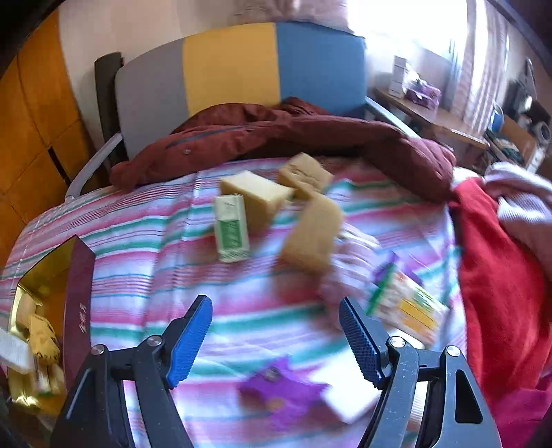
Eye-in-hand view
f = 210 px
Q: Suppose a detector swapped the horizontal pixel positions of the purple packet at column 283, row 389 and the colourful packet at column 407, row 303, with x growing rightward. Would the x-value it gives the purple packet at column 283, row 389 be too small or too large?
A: too large
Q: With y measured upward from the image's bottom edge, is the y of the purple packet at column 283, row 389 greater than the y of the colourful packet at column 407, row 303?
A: no
